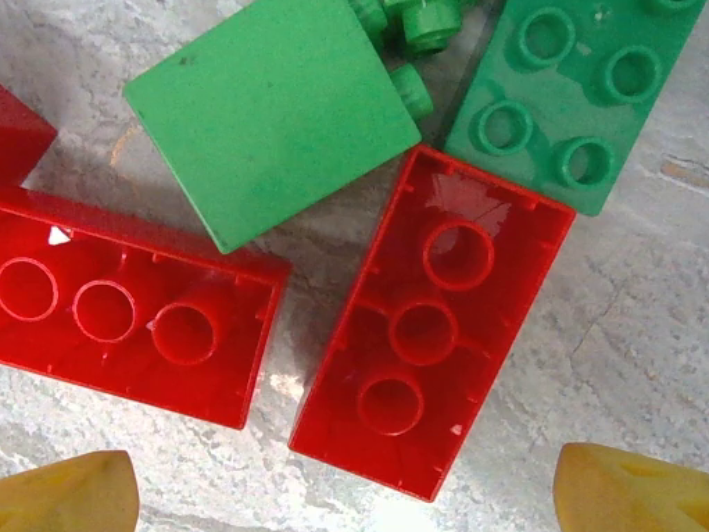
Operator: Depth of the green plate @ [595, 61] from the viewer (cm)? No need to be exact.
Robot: That's 10 cm.
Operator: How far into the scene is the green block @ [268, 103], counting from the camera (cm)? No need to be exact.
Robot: Depth: 9 cm.
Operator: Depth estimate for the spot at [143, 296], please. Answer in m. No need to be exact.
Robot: About 0.10 m from the camera.
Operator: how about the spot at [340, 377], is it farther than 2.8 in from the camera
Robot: Yes
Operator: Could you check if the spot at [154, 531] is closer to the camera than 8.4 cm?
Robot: No
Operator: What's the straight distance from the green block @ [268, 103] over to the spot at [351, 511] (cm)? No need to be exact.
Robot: Somewhere around 10 cm.
